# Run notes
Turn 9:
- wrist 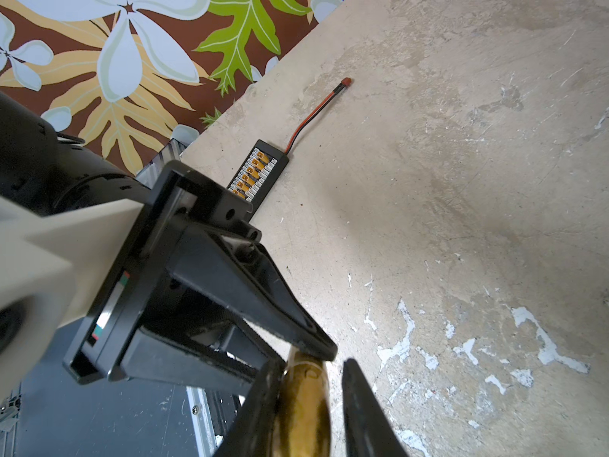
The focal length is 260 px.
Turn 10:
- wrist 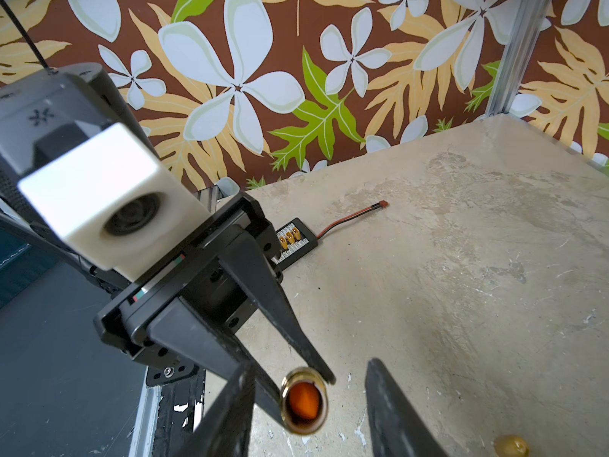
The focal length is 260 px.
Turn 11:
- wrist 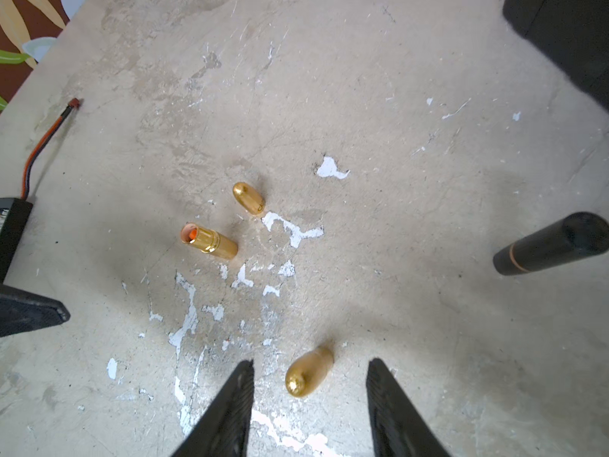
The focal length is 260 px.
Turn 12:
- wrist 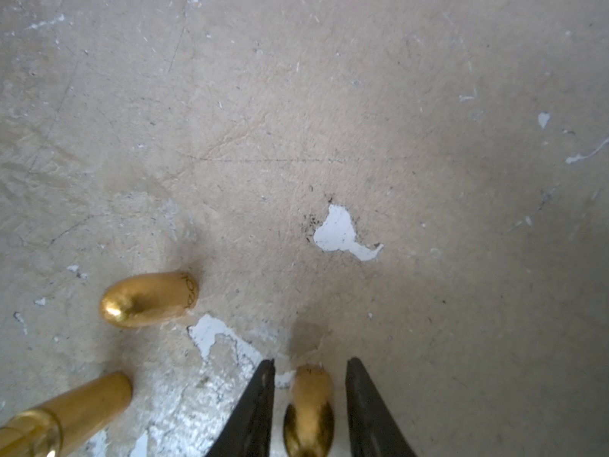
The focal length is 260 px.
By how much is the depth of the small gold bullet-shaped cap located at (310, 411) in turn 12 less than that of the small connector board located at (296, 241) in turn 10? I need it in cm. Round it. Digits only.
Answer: 37
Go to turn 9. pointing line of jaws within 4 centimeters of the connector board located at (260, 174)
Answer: no
